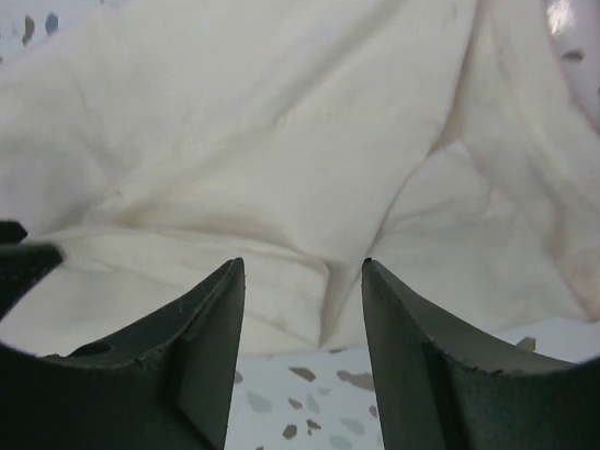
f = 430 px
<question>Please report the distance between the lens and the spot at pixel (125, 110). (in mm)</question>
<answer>282 millimeters</answer>
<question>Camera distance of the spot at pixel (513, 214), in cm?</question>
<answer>18.8 centimeters</answer>
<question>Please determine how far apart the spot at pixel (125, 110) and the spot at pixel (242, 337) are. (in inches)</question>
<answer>6.6 inches</answer>
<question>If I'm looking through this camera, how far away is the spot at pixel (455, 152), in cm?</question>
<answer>19.3 centimeters</answer>
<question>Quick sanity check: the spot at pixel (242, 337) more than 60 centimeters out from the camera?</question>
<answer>No</answer>
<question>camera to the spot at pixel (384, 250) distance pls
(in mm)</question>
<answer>244 millimeters</answer>
